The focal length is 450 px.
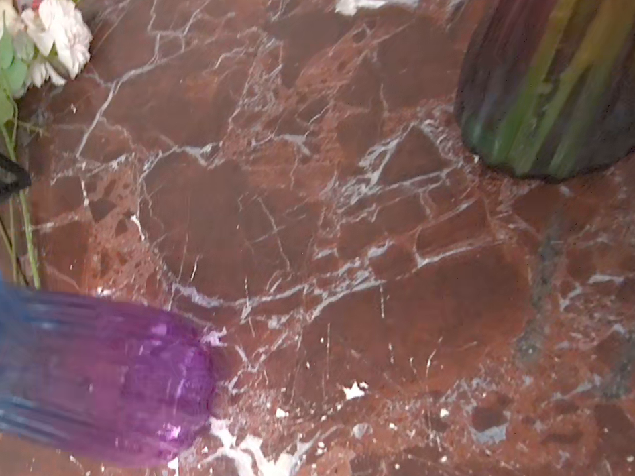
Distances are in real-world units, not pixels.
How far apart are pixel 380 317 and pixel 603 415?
12.1 centimetres

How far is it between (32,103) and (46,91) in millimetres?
21

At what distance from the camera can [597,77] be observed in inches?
10.45

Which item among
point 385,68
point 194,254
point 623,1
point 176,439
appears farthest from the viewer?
point 385,68

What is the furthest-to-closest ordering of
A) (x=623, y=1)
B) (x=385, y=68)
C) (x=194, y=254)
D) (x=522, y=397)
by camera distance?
(x=385, y=68), (x=194, y=254), (x=522, y=397), (x=623, y=1)

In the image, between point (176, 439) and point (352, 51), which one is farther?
point (352, 51)

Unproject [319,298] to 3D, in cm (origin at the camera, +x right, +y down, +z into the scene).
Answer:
(-0.1, 4.1, 33.3)

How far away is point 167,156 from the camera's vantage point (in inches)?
15.87

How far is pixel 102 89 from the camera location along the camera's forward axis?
45.1 cm

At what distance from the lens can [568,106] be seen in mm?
281

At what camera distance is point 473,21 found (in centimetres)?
38.9

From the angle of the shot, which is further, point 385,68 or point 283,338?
point 385,68

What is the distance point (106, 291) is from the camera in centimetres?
36.5

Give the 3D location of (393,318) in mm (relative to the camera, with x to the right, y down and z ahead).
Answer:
(46, 51, 321)

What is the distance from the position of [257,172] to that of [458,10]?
17.8cm

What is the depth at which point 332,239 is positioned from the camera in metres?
0.347

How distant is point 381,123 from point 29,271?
338 millimetres

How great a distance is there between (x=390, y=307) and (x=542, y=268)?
0.282 feet

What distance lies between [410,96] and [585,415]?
8.70 inches

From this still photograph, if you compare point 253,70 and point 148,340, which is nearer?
point 148,340

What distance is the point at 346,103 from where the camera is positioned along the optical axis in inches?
15.19

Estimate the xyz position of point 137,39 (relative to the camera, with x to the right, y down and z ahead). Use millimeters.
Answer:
(-187, -193, 464)

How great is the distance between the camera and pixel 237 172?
0.383 m
